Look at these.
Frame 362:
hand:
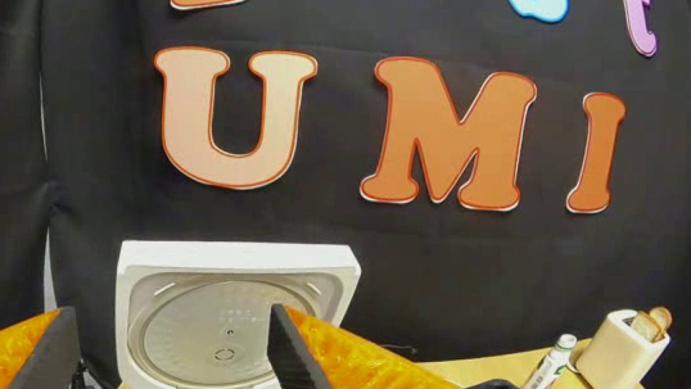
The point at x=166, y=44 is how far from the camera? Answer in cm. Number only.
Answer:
70.5
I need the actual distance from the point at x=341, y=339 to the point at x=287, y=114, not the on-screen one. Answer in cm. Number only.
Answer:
66.5
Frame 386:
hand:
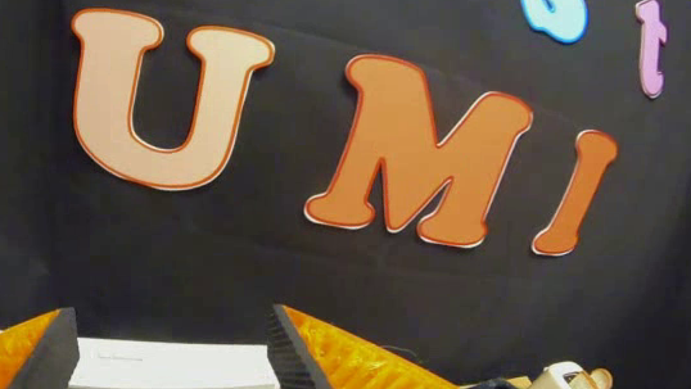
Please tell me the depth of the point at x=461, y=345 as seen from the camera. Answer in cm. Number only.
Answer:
78.0
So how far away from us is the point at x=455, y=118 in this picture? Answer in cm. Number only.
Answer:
60.5
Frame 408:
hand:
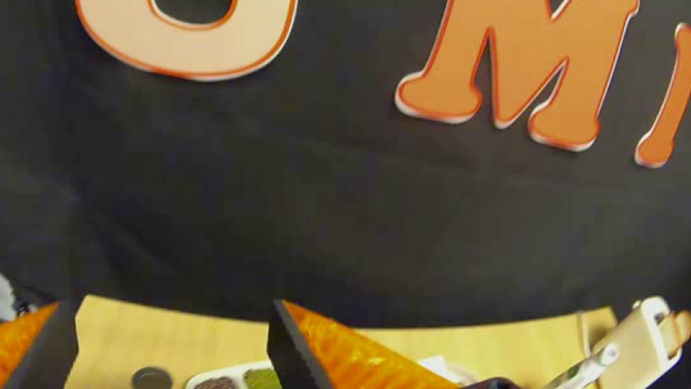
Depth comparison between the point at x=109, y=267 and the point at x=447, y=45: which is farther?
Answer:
point at x=109, y=267
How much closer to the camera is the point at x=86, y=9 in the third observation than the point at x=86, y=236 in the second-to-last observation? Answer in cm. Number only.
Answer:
24.6
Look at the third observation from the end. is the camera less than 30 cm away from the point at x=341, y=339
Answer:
Yep.
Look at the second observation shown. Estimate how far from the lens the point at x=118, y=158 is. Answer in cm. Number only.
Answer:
56.4
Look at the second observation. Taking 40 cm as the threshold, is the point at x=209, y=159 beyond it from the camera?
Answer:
Yep.
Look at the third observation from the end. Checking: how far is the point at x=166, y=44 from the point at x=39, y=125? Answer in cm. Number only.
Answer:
35.7
